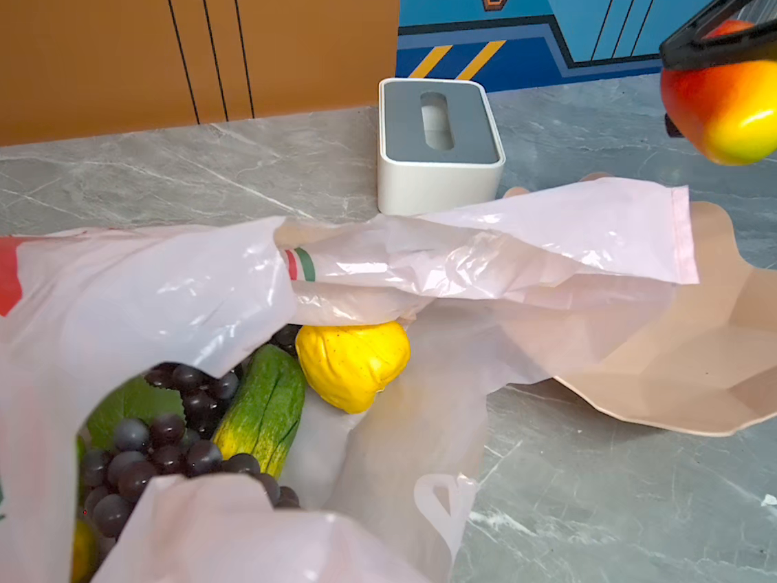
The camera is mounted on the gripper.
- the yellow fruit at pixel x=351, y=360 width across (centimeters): 7
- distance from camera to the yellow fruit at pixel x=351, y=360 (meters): 0.28
